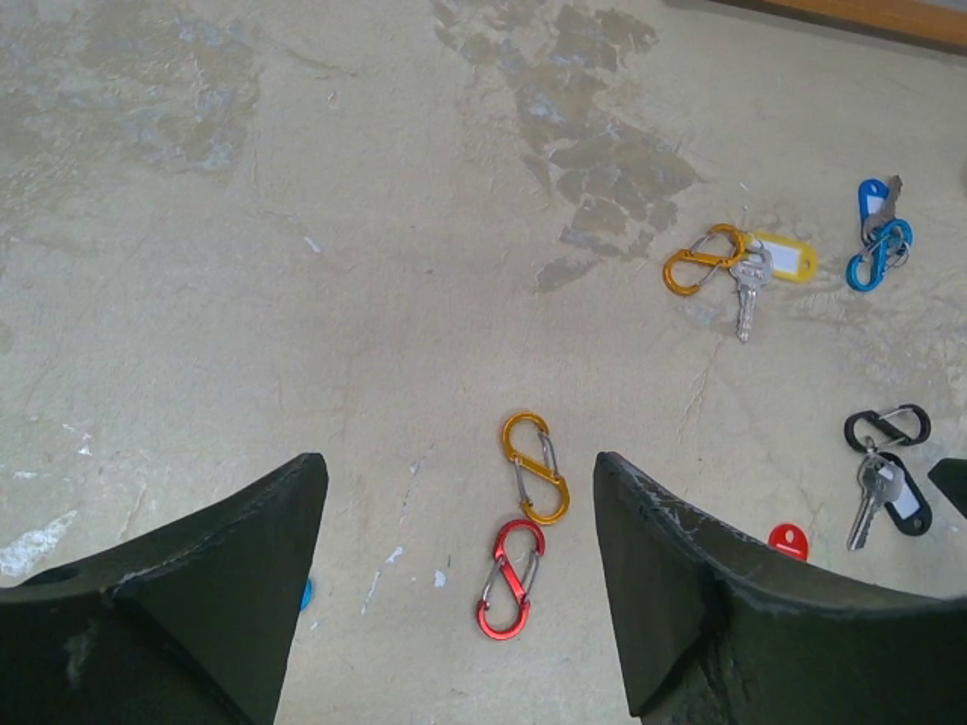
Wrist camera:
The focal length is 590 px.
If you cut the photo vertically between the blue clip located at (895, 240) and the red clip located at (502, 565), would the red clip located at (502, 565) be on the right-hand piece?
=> No.
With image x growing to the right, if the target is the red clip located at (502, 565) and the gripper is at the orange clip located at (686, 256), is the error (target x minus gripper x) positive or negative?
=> Negative.
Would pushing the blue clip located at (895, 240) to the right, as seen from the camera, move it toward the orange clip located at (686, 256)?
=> No.
